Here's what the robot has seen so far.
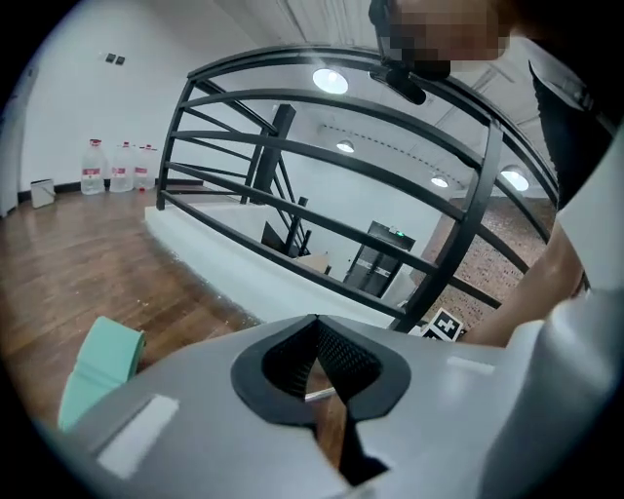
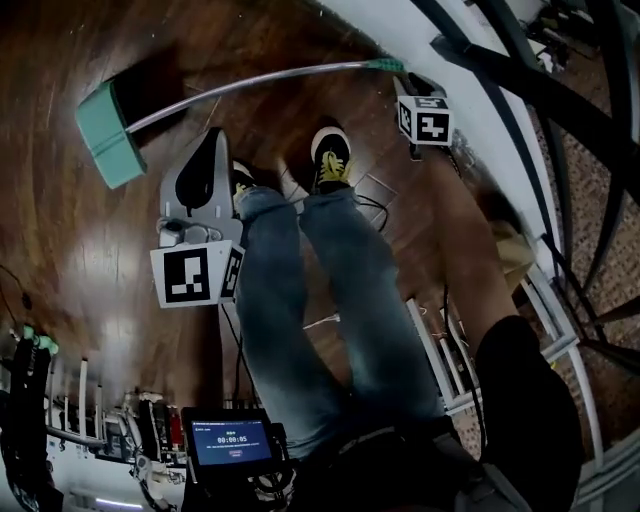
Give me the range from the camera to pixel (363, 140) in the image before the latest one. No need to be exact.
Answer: 4.4 m
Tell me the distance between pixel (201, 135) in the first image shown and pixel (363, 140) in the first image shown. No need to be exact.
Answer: 5.6 m
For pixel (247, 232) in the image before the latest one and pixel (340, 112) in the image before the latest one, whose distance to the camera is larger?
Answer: pixel (340, 112) in the image before the latest one
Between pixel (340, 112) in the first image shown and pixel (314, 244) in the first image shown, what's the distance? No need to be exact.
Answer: 4.4 m
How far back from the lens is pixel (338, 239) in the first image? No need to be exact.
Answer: 5.2 m
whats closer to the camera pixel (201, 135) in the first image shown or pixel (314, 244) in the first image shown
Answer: pixel (201, 135) in the first image shown
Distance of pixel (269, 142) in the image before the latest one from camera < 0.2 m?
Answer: nope
